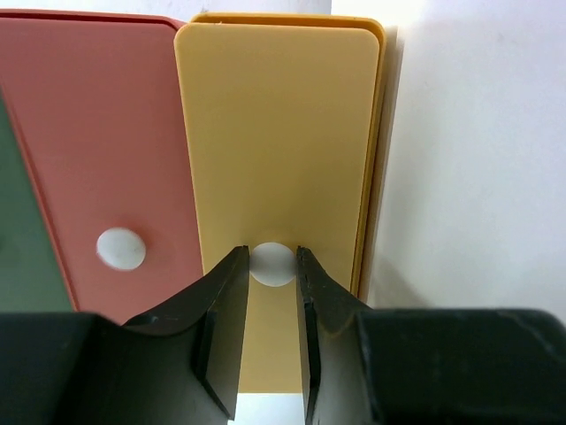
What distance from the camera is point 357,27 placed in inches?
4.65

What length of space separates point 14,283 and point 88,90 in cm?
10.8

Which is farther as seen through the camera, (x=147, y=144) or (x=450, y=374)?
(x=147, y=144)

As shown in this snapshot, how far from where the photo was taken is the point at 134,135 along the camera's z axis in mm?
137

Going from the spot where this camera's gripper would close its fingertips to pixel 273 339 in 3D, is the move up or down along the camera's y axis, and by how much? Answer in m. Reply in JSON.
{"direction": "down", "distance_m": 0.044}

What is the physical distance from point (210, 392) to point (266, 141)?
3.35 inches

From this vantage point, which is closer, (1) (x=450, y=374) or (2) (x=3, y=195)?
(1) (x=450, y=374)

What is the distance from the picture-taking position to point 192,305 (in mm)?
85

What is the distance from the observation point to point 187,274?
0.549ft

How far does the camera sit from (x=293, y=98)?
0.397 ft

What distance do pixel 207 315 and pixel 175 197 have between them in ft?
0.28

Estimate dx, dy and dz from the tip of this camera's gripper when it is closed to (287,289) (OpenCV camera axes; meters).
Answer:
(0.007, 0.016, 0.007)

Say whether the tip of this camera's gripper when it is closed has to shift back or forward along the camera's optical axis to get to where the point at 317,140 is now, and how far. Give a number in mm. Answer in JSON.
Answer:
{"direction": "back", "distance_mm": 21}

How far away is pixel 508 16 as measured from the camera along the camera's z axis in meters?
0.06

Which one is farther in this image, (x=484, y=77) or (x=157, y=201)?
(x=157, y=201)

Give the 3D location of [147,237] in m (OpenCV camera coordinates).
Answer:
(-0.064, 0.011, 0.158)

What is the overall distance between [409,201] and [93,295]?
0.513 ft

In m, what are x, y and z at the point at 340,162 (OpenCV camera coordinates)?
(0.021, -0.019, 0.133)

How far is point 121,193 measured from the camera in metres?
0.15

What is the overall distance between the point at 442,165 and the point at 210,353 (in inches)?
2.74

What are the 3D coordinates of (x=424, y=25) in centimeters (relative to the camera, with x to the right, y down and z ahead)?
(3.8, -5.2, 9.5)

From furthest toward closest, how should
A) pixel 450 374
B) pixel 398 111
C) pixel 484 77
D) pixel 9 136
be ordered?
pixel 9 136 > pixel 398 111 > pixel 484 77 > pixel 450 374

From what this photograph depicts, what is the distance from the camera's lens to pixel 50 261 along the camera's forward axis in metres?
0.16

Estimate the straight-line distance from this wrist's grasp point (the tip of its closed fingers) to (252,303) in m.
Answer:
0.03

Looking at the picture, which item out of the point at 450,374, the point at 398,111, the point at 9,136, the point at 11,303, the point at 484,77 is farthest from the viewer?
the point at 11,303

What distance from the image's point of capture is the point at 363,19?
11.7 cm

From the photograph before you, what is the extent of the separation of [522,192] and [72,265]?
180mm
